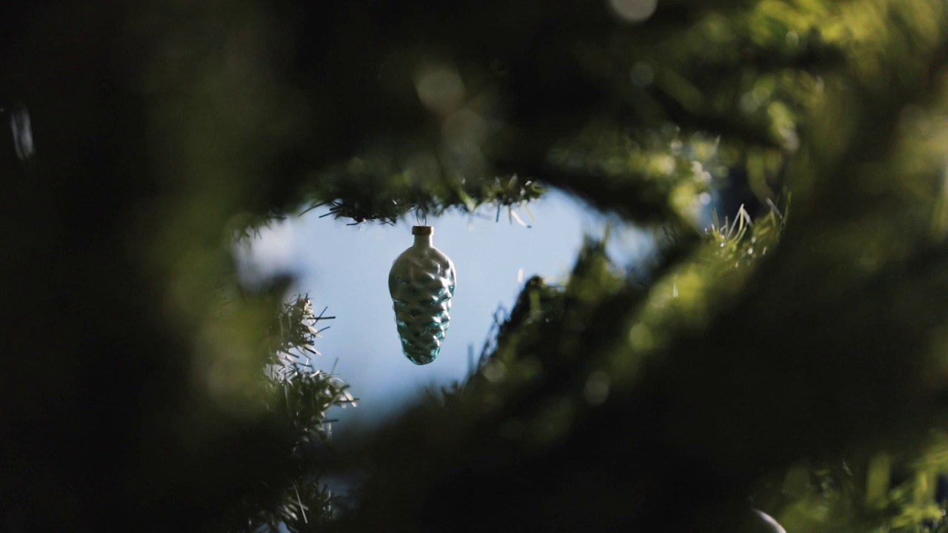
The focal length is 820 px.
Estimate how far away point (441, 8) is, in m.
0.226
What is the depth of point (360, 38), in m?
0.227
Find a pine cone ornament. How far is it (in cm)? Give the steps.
Position in the image: (422, 296)
Edges: (421, 363), (423, 226)
Apparent size = sqrt((423 - 421)^2 + (363 - 226)^2) = 137 px
Real size ≈ 8.4 cm
Distance from the camera = focal length * real size / apparent size = 820 * 8.4 / 137 = 50.3 cm
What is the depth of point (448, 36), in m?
0.227
